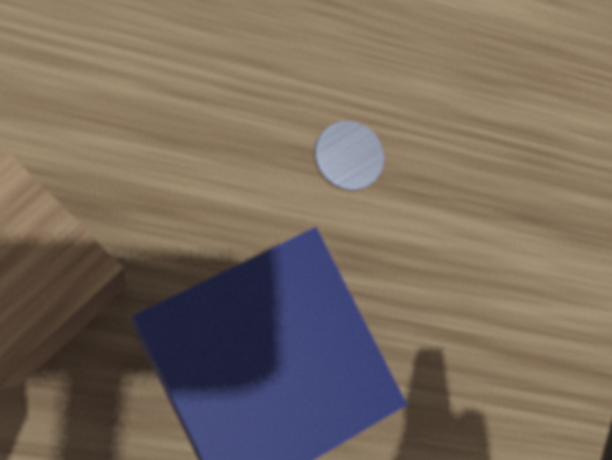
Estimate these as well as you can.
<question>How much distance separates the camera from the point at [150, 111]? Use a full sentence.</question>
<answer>The point at [150, 111] lies at roughly 19.9 cm from the camera.</answer>
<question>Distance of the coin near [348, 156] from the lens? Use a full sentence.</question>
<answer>By my estimate, the coin near [348, 156] is 20.8 cm from the camera.</answer>
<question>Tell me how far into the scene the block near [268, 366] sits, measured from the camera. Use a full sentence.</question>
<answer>Looking through the camera, the block near [268, 366] is about 14.8 cm away.</answer>
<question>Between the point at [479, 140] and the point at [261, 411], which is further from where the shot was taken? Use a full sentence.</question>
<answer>Out of the point at [261, 411] and the point at [479, 140], the one further from the camera is the point at [479, 140].</answer>
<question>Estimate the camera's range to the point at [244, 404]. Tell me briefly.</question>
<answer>The point at [244, 404] is at a depth of 14.6 cm.</answer>
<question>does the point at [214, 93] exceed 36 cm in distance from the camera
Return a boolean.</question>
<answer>false</answer>
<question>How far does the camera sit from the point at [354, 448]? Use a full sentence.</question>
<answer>Measured from the camera, the point at [354, 448] is 19.4 cm away.</answer>
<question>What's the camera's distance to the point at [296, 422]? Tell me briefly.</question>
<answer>The point at [296, 422] is at a depth of 14.7 cm.</answer>
